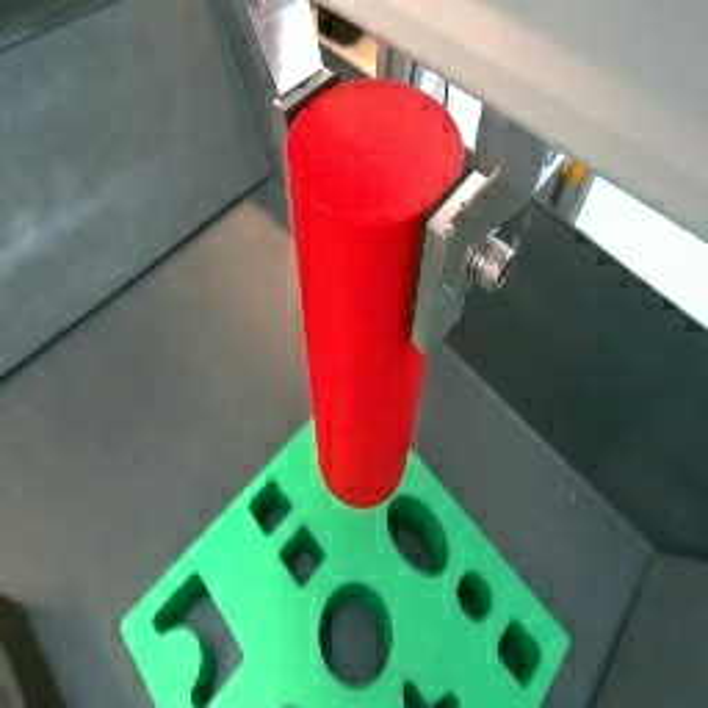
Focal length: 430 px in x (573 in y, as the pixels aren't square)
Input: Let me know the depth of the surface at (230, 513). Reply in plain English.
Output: The surface at (230, 513) is at a depth of 13.4 inches.
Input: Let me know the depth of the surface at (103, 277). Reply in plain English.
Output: The surface at (103, 277) is at a depth of 18.8 inches.
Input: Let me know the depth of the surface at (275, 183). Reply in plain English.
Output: The surface at (275, 183) is at a depth of 22.7 inches.
